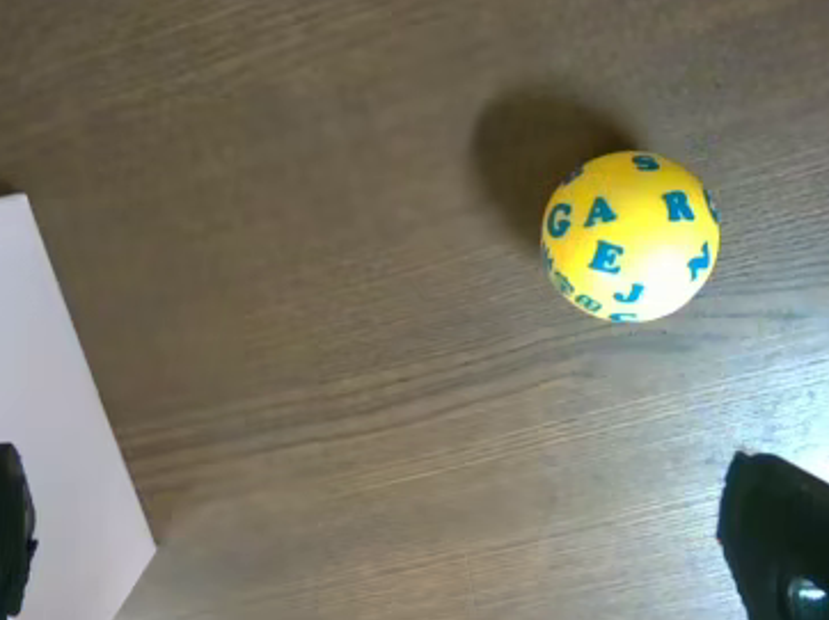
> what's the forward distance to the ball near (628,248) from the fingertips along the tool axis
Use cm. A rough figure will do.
16 centimeters
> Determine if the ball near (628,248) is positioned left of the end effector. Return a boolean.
false
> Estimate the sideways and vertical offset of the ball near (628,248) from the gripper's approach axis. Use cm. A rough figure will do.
8 centimeters to the right; 5 centimeters down
